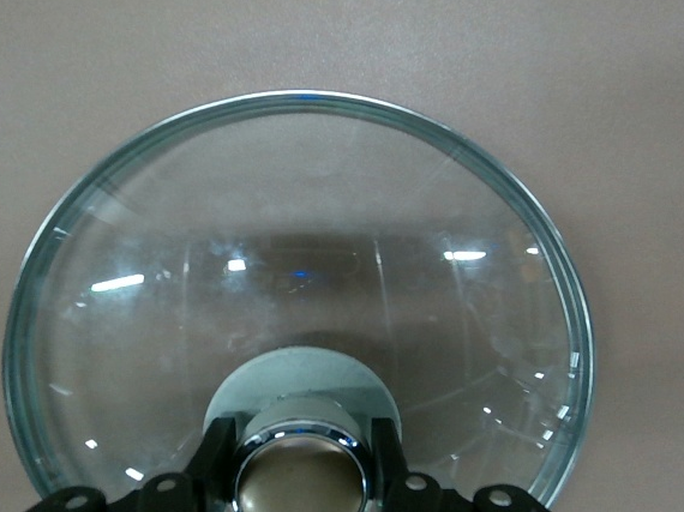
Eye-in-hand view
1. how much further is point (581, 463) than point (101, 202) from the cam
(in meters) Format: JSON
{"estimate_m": 0.031}
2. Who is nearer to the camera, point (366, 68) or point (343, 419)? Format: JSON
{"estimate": "point (343, 419)"}
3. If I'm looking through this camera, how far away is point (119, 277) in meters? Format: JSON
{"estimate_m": 0.188}
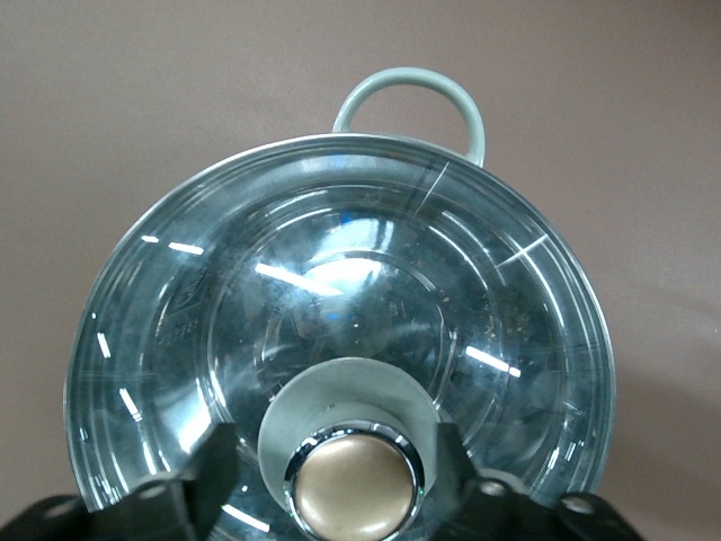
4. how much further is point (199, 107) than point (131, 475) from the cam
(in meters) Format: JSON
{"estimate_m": 0.114}
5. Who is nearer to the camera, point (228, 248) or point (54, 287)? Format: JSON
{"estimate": "point (228, 248)"}
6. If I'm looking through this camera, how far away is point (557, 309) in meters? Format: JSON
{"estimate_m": 0.192}
